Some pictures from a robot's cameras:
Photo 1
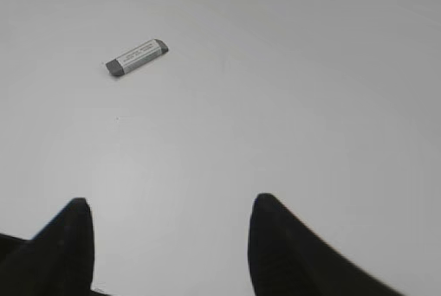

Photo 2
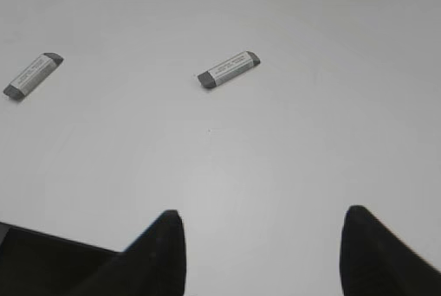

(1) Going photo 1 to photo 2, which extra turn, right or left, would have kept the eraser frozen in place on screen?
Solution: Right
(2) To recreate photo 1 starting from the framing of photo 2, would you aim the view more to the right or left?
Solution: Right
